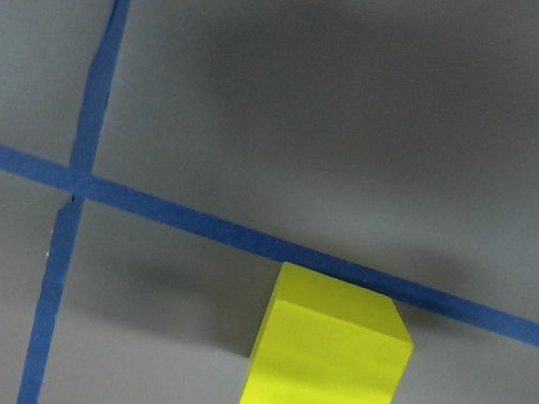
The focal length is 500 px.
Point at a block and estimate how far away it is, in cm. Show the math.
Position in the image: (333, 346)
Endpoints: (257, 340), (396, 388)
Apparent size = √((396 − 257)² + (388 − 340)²) = 147 px
True size ≈ 5.0 cm
Distance from the camera = focal length × true size ÷ apparent size = 500 × 5.0 ÷ 147 = 17.0 cm
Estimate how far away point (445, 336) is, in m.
0.215
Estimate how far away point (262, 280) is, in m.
0.214
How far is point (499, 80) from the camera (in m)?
0.191
